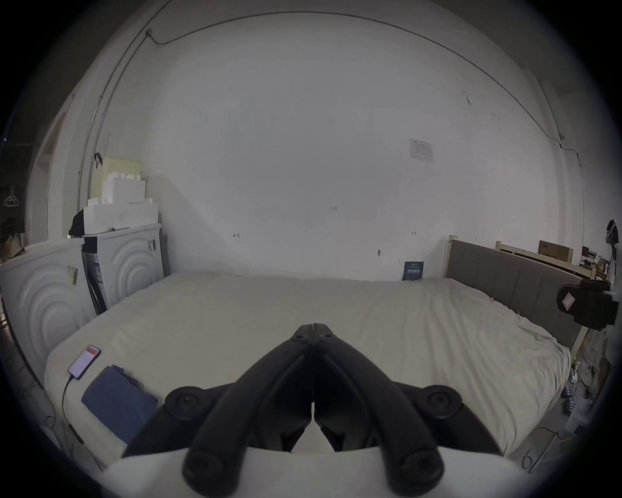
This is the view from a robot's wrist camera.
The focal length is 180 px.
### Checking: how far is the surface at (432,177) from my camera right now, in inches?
About 44.6 in

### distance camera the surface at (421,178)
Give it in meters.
About 1.133 m

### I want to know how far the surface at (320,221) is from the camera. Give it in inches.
About 46.2 in

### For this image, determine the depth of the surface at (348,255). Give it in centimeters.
About 121.7 cm

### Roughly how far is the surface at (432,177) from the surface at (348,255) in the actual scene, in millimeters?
About 895 mm

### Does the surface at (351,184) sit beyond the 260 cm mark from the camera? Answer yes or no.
No

